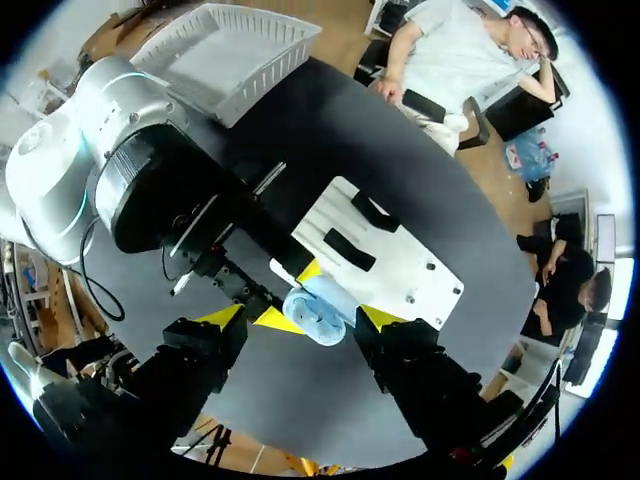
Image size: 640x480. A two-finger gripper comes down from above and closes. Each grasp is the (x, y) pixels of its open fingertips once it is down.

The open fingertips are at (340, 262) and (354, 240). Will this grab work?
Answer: Yes

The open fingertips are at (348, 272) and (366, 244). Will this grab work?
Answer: Yes

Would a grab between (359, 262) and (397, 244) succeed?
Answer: No

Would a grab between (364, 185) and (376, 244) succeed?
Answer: No

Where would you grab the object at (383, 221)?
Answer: [[362, 226], [378, 203]]

